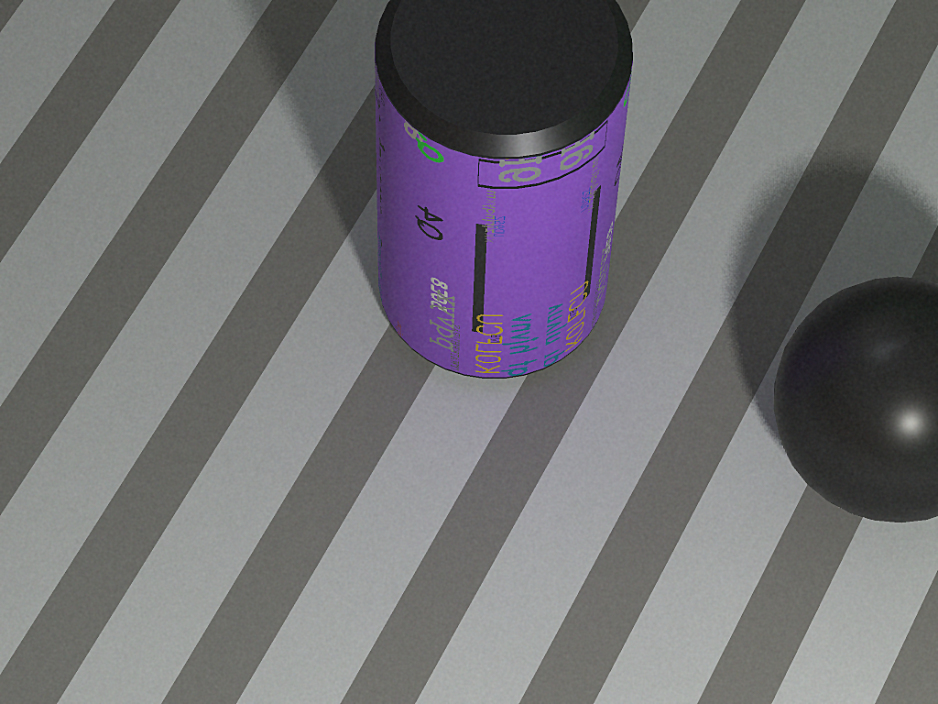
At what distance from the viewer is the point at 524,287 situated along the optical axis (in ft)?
2.601

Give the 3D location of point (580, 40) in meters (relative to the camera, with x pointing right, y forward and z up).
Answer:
(0.028, 0.749, 0.079)

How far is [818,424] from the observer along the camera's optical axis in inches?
30.66

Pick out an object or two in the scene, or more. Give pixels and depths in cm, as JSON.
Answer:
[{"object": "ball", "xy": [866, 400], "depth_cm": 77.0}]

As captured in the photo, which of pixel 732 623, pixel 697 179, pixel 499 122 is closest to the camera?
pixel 499 122

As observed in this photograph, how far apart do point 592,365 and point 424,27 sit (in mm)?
135

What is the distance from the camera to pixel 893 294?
783 millimetres

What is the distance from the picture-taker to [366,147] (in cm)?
87.8

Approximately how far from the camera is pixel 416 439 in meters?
0.830

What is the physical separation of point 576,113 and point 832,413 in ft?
0.357

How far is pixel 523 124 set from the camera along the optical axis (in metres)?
0.736

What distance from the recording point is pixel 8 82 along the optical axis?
887 mm

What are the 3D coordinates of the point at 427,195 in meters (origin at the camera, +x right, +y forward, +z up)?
(-0.011, 0.763, 0.040)

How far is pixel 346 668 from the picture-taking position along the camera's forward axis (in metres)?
0.795

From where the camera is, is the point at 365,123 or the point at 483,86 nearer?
the point at 483,86

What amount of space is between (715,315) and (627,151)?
0.201 feet

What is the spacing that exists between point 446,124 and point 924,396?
145 mm
